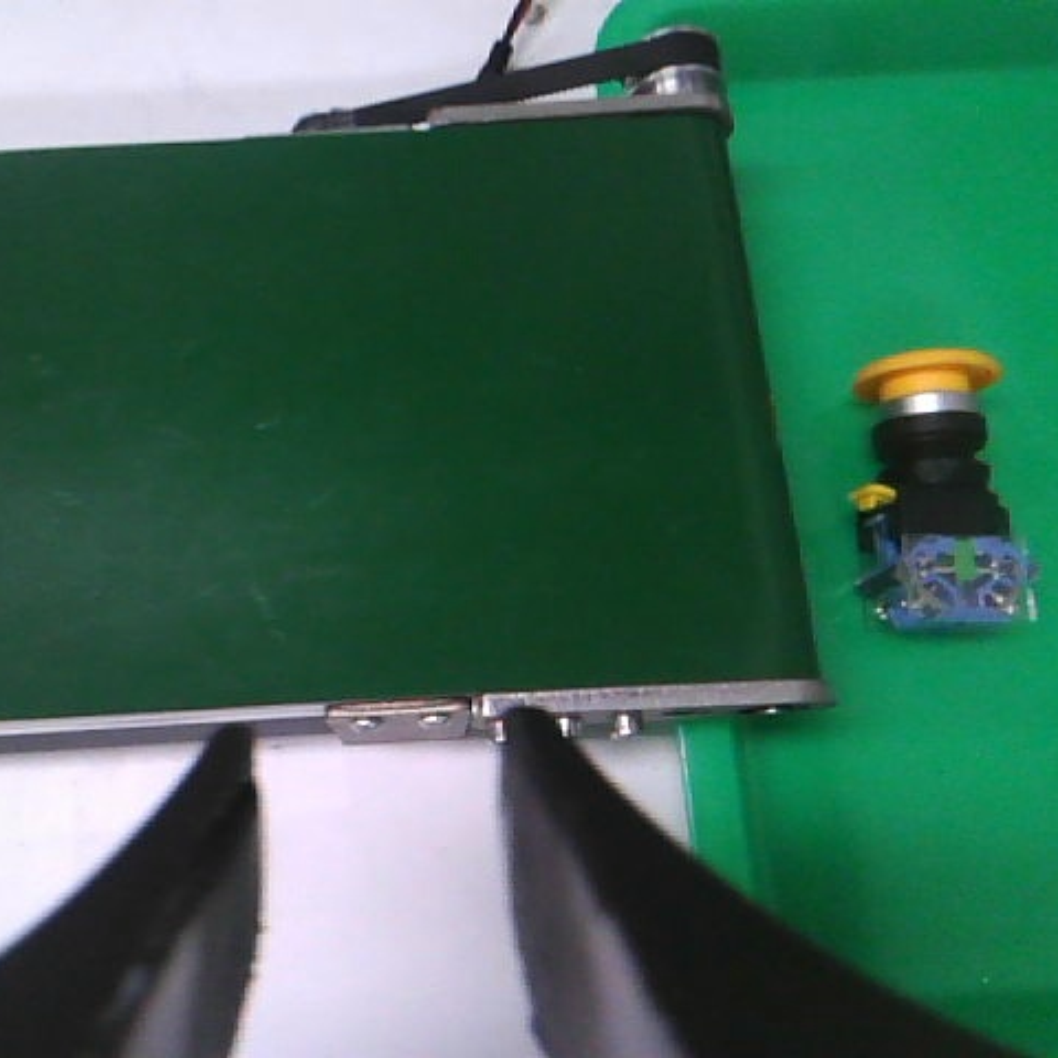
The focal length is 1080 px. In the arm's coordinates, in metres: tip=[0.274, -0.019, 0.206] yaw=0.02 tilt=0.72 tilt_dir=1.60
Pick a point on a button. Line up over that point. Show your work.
Button: pixel (935, 494)
Spot straight below the gripper: (404, 869)
Offset right in the picture ≈ 0.144 m
Offset up in the picture ≈ 0.091 m
Picture right, in the arm's axes = (cos(yaw), sin(yaw)) = (cos(0.02), sin(0.02)) = (1.000, 0.020)
Picture up, in the arm's axes = (-sin(yaw), cos(yaw)) = (-0.020, 1.000)
Move = offset right × picture right + offset up × picture up = 0.144 × (1.000, 0.020) + 0.091 × (-0.020, 1.000) = (0.142, 0.094) m
Target = tip + move = (0.274, -0.019) + (0.142, 0.094) = (0.416, 0.075) m
Length of the move = √(0.142² + 0.094²) = 0.170 m
Lined up before moving (within 0.02 m)? 0.170 ≥ 0.02, so no
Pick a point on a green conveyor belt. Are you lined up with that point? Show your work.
Green conveyor belt: pixel (201, 417)
Spot straight below the gripper: (404, 869)
Offset right in the picture ≈ -0.046 m
Offset up in the picture ≈ 0.102 m
Picture right, in the arm's axes = (cos(yaw), sin(yaw)) = (cos(0.02), sin(0.02)) = (1.000, 0.020)
Picture up, in the arm's axes = (-sin(yaw), cos(yaw)) = (-0.020, 1.000)
Move = offset right × picture right + offset up × picture up = -0.046 × (1.000, 0.020) + 0.102 × (-0.020, 1.000) = (-0.048, 0.101) m
Target = tip + move = (0.274, -0.019) + (-0.048, 0.101) = (0.226, 0.082) m
Length of the move = √((-0.048)² + 0.101²) = 0.112 m
Lined up (within 0.02 m)? 0.112 ≥ 0.02, so no
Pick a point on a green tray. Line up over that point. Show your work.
Green tray: pixel (904, 201)
Spot straight below the gripper: (404, 869)
Offset right in the picture ≈ 0.167 m
Offset up in the picture ≈ 0.202 m
Picture right, in the arm's axes = (cos(yaw), sin(yaw)) = (cos(0.02), sin(0.02)) = (1.000, 0.020)
Picture up, in the arm's axes = (-sin(yaw), cos(yaw)) = (-0.020, 1.000)
Move = offset right × picture right + offset up × picture up = 0.167 × (1.000, 0.020) + 0.202 × (-0.020, 1.000) = (0.163, 0.205) m
Target = tip + move = (0.274, -0.019) + (0.163, 0.205) = (0.437, 0.186) m
Length of the move = √(0.163² + 0.205²) = 0.262 m
Lined up before moving (within 0.02 m)? 0.262 ≥ 0.02, so no
